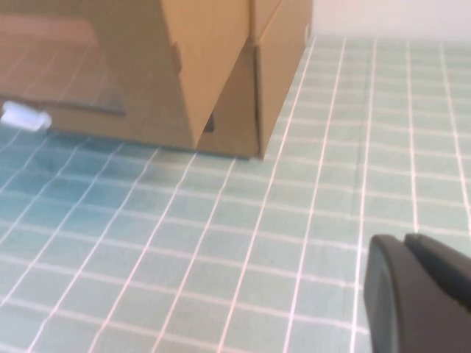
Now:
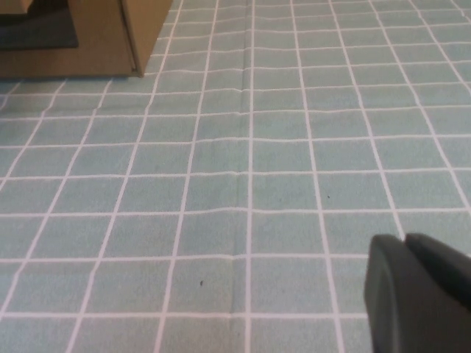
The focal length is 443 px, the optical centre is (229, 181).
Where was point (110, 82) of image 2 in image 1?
[234, 162]
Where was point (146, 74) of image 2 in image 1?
[265, 158]
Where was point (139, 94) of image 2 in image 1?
[259, 179]
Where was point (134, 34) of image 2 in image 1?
[263, 127]
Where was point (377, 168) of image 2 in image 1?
out of view
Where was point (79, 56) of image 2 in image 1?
[212, 137]
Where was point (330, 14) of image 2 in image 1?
[447, 114]
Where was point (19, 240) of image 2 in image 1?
[155, 314]
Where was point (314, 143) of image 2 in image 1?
hidden
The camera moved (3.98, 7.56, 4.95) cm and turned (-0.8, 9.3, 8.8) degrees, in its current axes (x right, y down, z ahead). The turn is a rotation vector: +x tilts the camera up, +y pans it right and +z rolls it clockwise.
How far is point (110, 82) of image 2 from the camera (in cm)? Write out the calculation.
Same point in image 1: (234, 162)
Lens distortion: small
With the camera's turn undone = (234, 162) rotated by (0.8, -9.3, -8.8) degrees = (158, 161)
Parallax in y = 161 - 82 = 79 px
Pixels from centre = 161 - 181 = -20 px
Depth = (focal length * move down - pixels from centre * move ahead) / parallax = (443 * 7.56 - (-20) * 4.95) / 79 = (3349.08 - (-99)) / 79 = 3448.08 / 79 = 43.6 cm
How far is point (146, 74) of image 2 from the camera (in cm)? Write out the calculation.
Same point in image 1: (265, 158)
Lens distortion: small
With the camera's turn undone = (265, 158) rotated by (0.8, -9.3, -8.8) degrees = (189, 152)
Parallax in y = 152 - 74 = 78 px
Pixels from centre = 152 - 181 = -29 px
Depth = (focal length * move down - pixels from centre * move ahead) / parallax = (443 * 7.56 - (-29) * 4.95) / 78 = (3349.08 - (-143.55)) / 78 = 3492.63 / 78 = 44.8 cm
